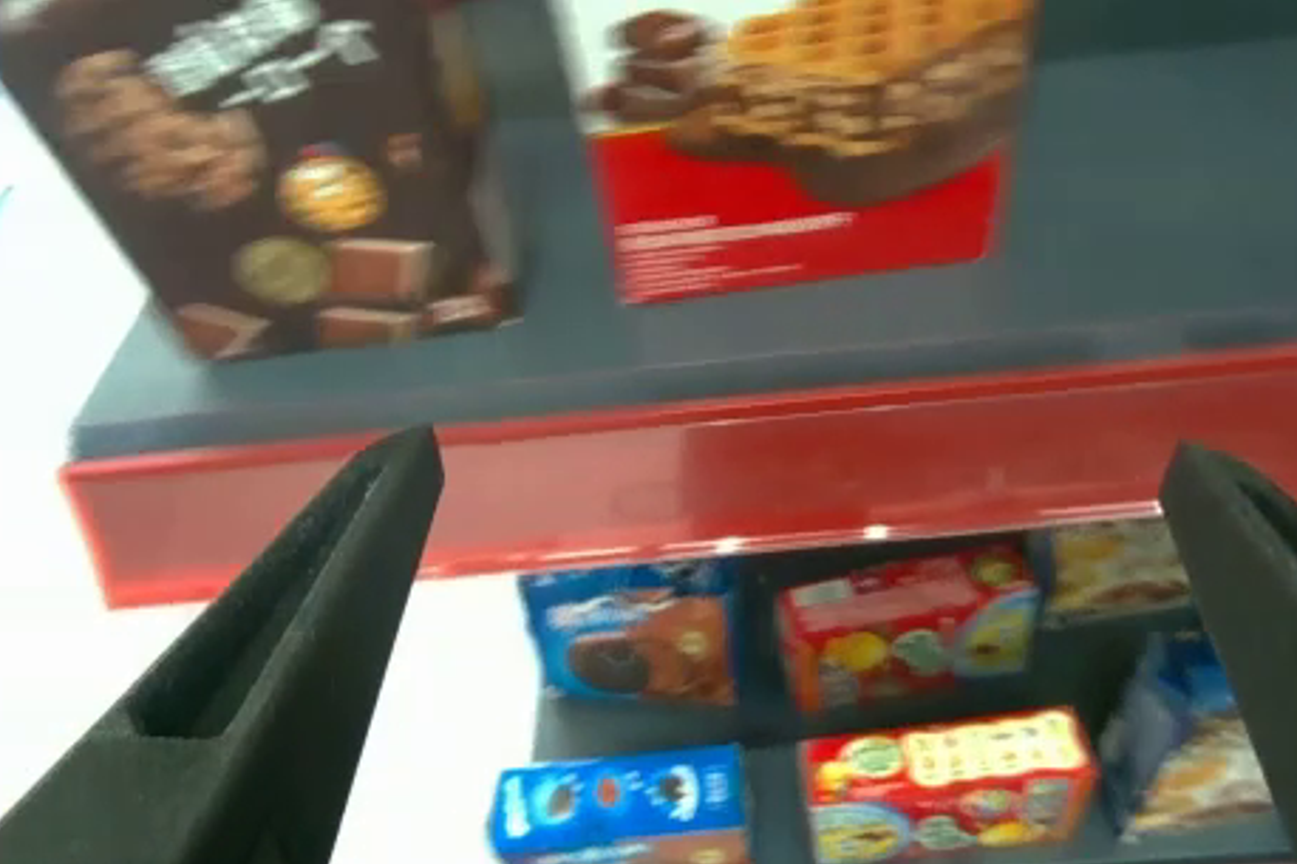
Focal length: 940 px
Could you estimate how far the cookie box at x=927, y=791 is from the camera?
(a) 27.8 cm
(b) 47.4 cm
(b)
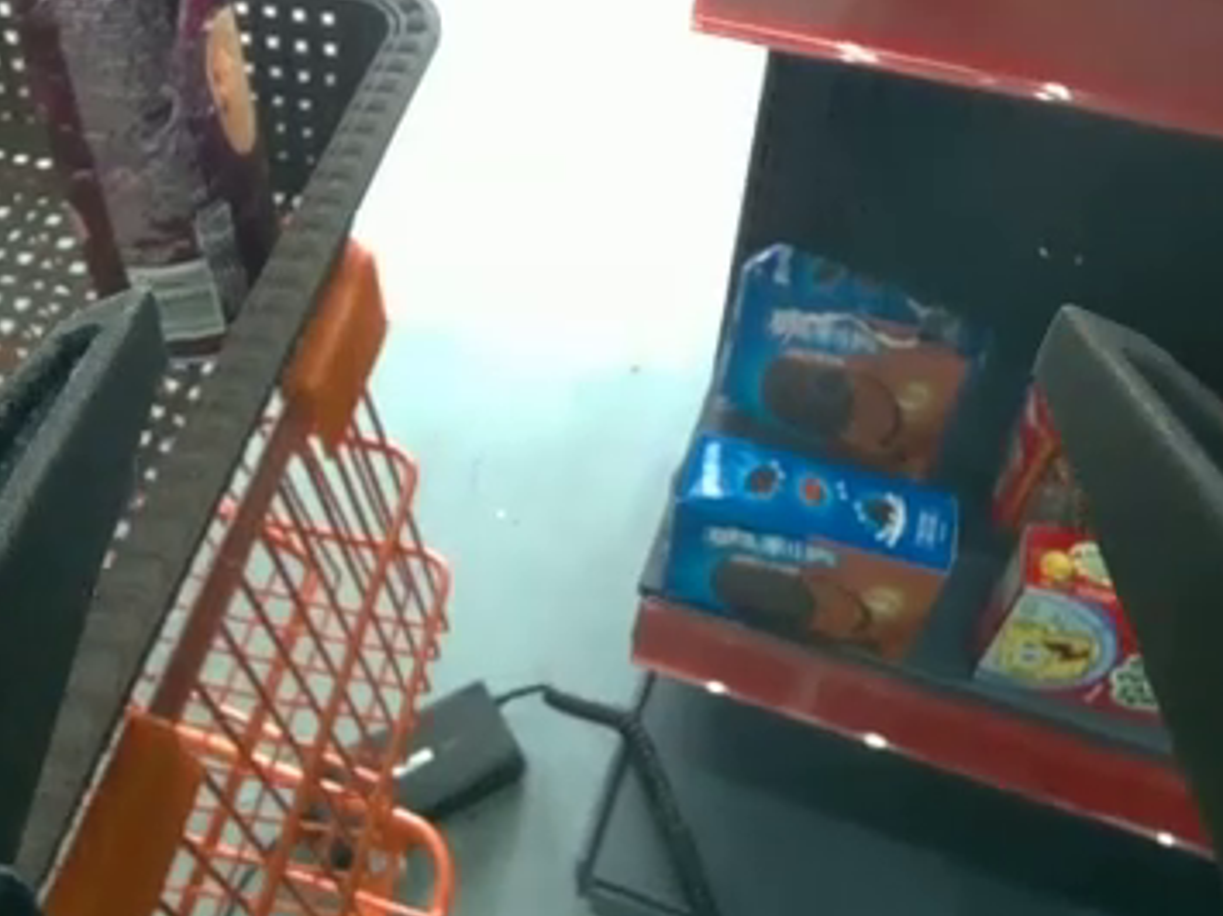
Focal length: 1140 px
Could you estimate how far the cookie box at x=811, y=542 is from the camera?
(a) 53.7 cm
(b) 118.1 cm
(a)
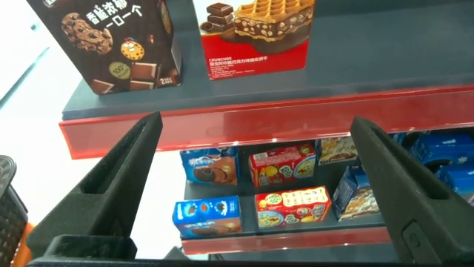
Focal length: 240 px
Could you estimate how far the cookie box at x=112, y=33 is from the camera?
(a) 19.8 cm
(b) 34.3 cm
(a)
